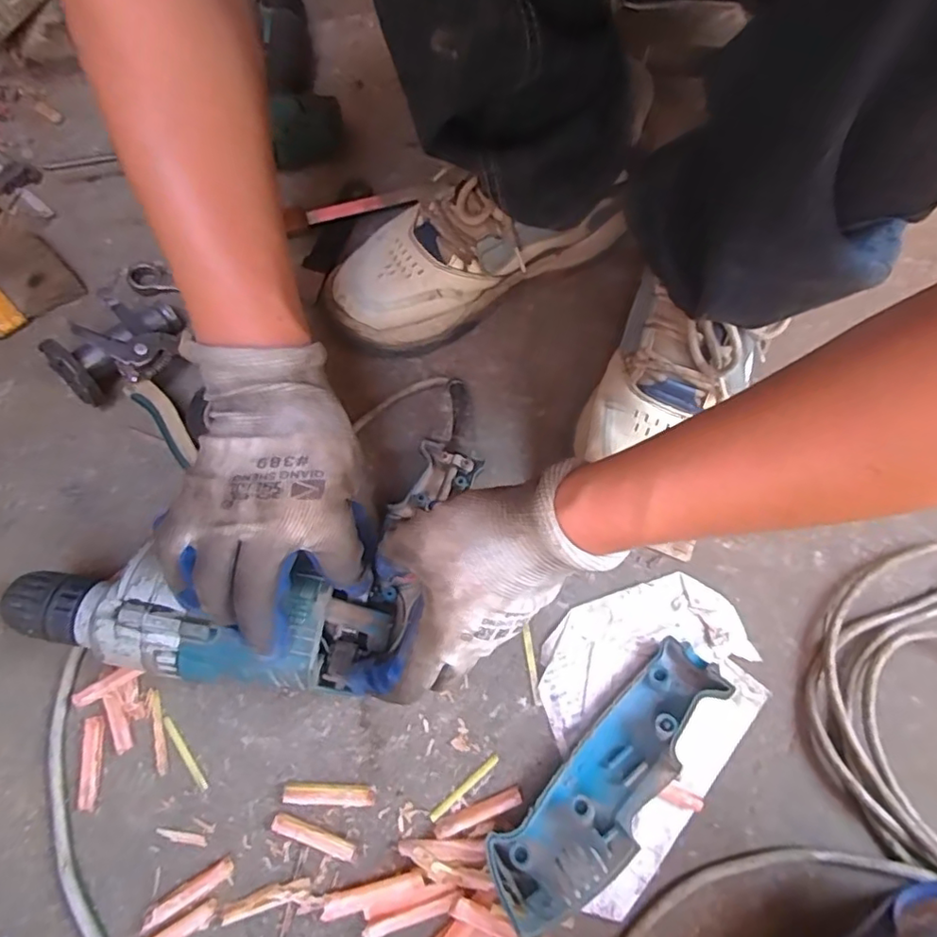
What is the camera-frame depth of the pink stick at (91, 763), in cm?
35.0
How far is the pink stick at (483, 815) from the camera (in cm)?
34.5
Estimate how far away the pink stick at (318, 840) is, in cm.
33.9
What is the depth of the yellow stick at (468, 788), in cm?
35.2
